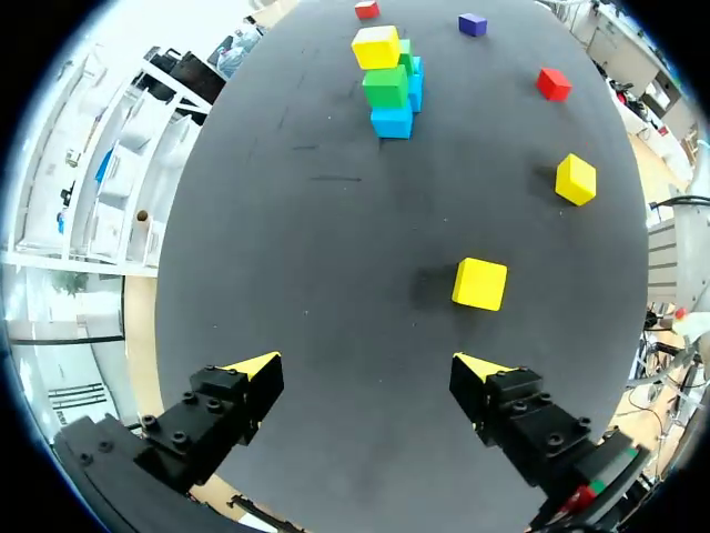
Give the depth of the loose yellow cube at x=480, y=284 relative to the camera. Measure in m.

Approximately 0.137 m.

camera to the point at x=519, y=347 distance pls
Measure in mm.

The depth is 151 mm.

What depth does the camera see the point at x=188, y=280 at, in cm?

25.2 cm or so.

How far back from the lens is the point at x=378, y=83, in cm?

Depth: 13.5 cm.

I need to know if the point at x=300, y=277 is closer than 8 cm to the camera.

No

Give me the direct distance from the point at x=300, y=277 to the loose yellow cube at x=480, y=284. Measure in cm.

Straight line: 14.9 cm.

